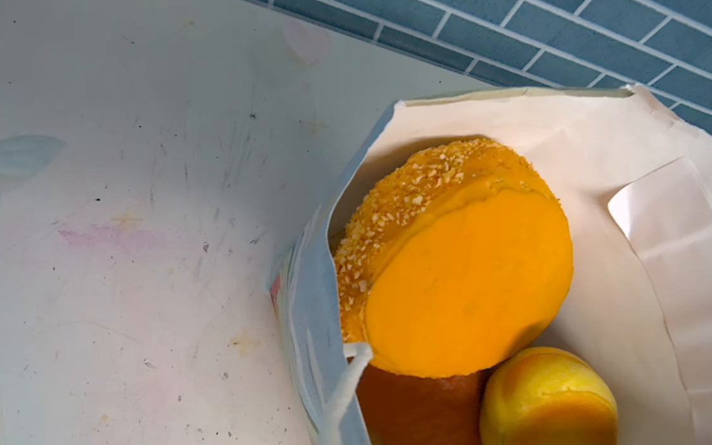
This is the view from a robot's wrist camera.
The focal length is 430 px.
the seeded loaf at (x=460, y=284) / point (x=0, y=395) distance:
338 mm.
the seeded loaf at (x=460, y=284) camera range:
153 mm.
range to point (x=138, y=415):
311 mm.
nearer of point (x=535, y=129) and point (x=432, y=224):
Point (x=432, y=224).
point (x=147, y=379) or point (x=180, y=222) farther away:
Point (x=180, y=222).
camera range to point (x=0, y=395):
292 mm.
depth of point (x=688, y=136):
163 mm.
